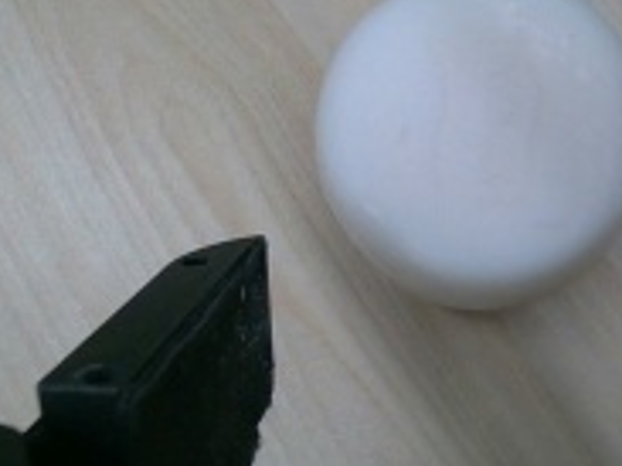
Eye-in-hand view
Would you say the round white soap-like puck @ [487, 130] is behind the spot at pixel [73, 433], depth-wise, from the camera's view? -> yes
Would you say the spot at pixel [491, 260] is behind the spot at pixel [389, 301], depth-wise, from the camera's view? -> no
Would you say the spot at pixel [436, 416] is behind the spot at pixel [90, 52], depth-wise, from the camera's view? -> no
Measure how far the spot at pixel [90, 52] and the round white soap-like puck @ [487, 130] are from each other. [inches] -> 4.1 inches
